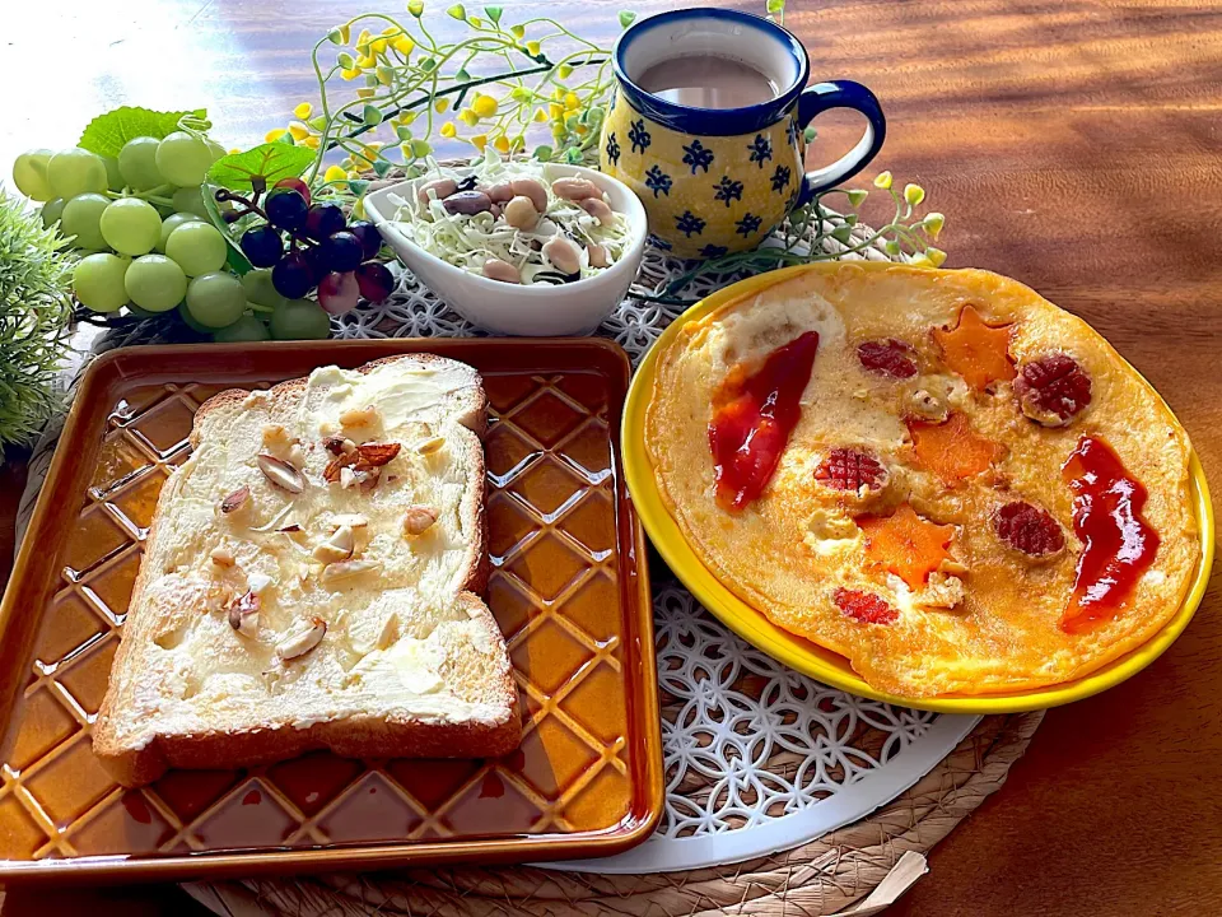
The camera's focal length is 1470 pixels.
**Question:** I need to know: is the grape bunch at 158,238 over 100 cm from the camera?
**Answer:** No

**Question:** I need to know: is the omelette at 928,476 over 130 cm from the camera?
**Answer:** No

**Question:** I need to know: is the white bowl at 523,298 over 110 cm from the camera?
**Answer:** No

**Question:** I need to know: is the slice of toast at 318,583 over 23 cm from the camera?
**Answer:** Yes

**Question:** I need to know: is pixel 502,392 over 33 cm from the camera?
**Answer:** Yes

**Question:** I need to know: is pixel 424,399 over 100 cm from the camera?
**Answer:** No

